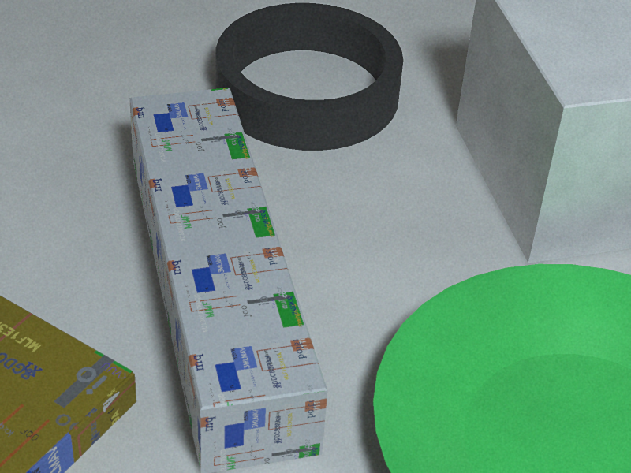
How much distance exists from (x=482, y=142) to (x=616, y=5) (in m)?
0.088

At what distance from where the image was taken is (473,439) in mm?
487

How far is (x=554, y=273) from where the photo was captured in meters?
0.534

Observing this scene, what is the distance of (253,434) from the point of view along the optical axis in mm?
463

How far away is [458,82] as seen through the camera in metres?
0.664

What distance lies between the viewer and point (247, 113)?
2.015 feet

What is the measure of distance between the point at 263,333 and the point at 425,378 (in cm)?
6.9

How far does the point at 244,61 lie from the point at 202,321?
220 mm

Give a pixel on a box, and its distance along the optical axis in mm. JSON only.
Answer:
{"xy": [225, 285], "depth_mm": 491}

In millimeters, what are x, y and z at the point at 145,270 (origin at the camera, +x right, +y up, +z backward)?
(-73, -14, -550)

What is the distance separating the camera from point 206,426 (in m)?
0.454

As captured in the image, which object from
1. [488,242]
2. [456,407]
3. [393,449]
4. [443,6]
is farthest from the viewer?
[443,6]

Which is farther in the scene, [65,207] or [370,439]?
[65,207]

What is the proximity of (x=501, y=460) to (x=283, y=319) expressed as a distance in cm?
9.7

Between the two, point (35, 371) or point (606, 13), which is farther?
point (606, 13)

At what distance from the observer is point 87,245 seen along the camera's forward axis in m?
0.560

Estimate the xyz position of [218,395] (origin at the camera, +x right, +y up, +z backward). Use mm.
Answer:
(-34, -56, -451)

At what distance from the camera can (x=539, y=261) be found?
0.566m
